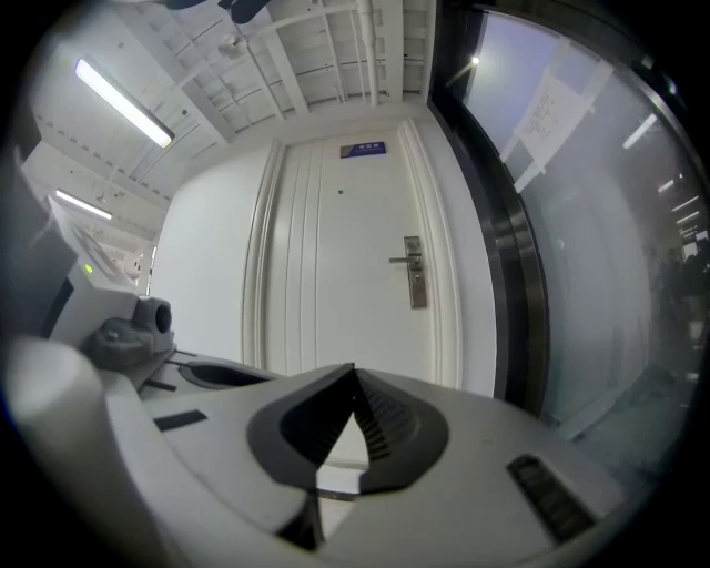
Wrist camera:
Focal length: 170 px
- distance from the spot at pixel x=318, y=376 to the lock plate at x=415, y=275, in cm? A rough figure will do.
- Around 69 centimetres.
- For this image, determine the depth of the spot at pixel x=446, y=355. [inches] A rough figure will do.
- Around 24 inches.
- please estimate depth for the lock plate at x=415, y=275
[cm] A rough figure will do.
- Around 71 centimetres.
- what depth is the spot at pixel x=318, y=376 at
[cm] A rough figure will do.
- Around 9 centimetres.
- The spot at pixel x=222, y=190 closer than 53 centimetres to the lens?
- Nope.
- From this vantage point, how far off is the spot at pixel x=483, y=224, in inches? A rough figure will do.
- Around 27 inches.
